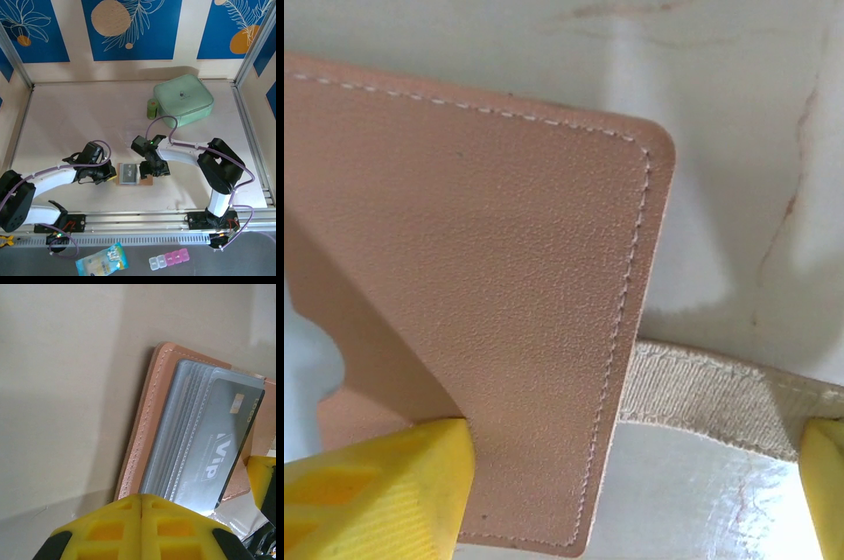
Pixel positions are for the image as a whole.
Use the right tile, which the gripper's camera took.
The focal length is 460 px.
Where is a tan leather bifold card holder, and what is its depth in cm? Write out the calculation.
Pixel: (472, 232)
Edges: (288, 280), (632, 345)
Apparent span = √((632 − 288)² + (345 − 280)²) = 350 px
True span ≈ 5.9 cm
Depth = focal length × true span / apparent span = 460 × 5.9 / 350 = 7.8 cm
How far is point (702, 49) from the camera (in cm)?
6.4
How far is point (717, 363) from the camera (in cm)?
8.9
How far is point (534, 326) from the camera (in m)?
0.078
